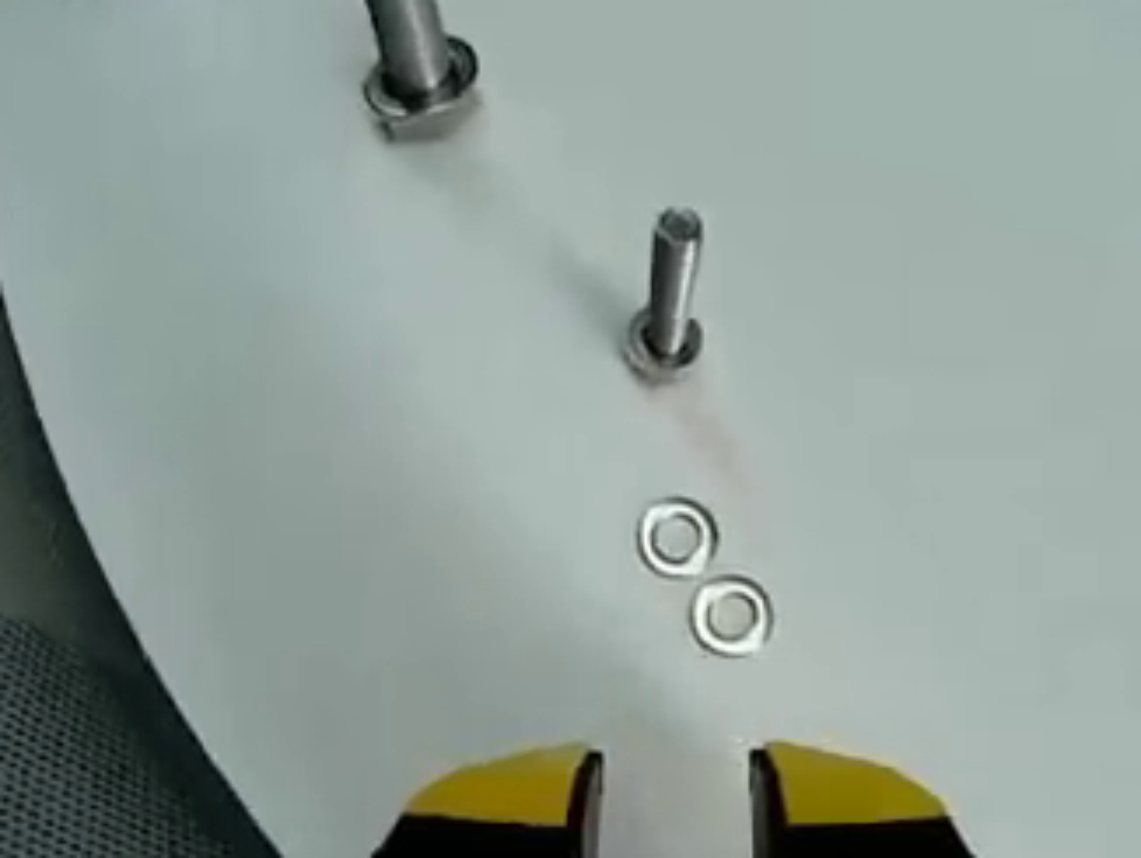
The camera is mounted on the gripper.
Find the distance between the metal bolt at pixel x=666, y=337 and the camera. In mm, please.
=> The metal bolt at pixel x=666, y=337 sits about 175 millimeters away.
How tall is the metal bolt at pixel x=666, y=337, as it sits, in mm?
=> It's 60 millimeters tall.
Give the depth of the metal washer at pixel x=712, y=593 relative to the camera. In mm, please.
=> Around 174 millimeters.
